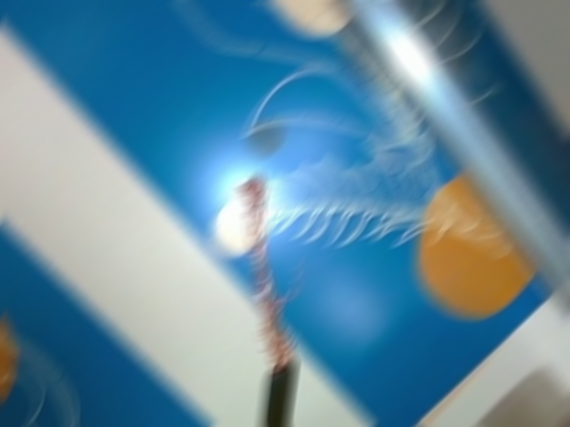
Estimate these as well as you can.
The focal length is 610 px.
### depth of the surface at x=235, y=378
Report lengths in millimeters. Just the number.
621

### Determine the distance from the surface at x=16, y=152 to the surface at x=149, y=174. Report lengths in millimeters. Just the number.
123

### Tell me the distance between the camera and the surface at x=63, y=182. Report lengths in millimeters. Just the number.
567

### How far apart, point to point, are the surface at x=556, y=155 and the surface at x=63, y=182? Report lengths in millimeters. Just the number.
456

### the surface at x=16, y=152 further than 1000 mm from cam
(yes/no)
no

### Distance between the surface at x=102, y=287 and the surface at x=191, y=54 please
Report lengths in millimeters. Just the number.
241

